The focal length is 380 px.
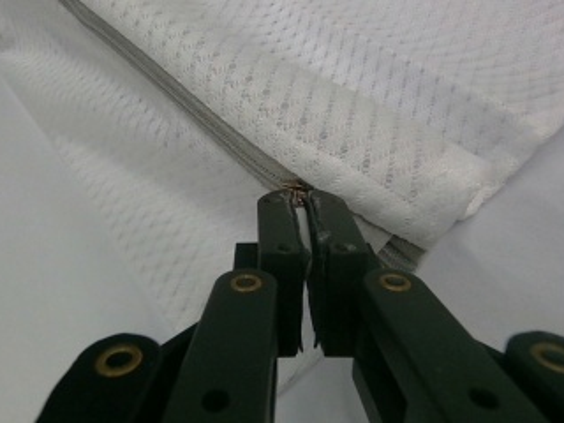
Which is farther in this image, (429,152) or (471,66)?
(471,66)

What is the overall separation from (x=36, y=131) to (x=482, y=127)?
21.2cm

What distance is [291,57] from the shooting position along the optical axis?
0.174m

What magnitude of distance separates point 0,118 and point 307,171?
197 mm

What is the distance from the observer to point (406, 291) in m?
0.070

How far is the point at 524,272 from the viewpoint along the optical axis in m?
0.117

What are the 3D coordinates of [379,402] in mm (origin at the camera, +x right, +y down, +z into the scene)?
(17, 33, 66)

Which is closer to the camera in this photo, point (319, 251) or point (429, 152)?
point (319, 251)

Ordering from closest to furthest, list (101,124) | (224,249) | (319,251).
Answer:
(319,251), (224,249), (101,124)

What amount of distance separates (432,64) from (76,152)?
16.6 centimetres

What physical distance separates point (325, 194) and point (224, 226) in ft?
0.173

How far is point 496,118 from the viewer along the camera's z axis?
0.137 m

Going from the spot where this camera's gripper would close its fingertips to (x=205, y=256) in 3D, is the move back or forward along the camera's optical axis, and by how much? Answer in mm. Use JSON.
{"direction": "forward", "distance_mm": 27}

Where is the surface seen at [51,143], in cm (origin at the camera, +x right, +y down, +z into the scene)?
(-11.7, -3.5, 19.3)

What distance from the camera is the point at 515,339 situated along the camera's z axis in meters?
0.060

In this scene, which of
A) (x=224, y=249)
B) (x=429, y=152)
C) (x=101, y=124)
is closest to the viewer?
(x=429, y=152)

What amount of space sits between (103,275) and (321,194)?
0.103 meters

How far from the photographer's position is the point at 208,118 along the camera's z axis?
151 millimetres

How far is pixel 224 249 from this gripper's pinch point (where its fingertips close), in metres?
0.038

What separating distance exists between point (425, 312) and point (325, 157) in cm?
6.0

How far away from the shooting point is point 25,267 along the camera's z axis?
16.7cm

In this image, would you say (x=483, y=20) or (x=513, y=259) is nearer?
(x=513, y=259)

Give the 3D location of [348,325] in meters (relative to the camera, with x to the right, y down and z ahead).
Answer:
(0.014, 0.023, 0.079)

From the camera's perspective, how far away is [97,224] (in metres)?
0.165

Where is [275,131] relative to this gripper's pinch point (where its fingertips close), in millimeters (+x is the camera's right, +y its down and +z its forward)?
(-9, -32, 8)

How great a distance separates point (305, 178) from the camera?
117mm

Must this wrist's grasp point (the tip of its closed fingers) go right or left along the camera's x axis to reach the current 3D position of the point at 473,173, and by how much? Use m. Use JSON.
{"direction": "right", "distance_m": 0.049}
